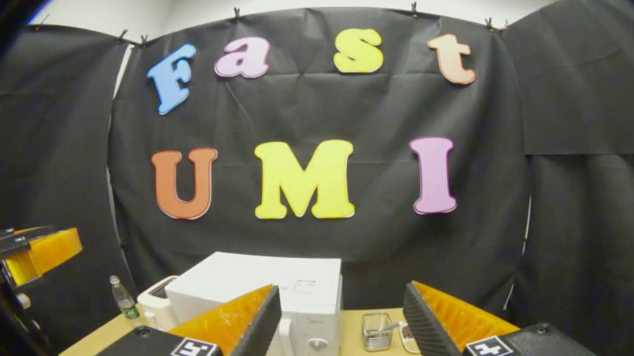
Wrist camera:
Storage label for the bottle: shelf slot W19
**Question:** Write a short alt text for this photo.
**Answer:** Colourful letters hang on a black cloth backdrop above a table with white appliances, with orange gripper fingers in the foreground.

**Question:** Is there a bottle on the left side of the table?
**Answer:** Yes, there is.

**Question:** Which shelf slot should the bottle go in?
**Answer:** The bottle should go in shelf slot W19.

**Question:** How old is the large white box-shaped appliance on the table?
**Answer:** I can't tell its age from the photo.

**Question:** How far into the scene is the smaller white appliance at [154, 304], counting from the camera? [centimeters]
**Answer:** 48.8 centimetres

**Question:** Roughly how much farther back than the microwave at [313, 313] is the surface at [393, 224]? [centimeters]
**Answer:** 42.8 centimetres

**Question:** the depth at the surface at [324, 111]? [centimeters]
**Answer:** 88.8 centimetres

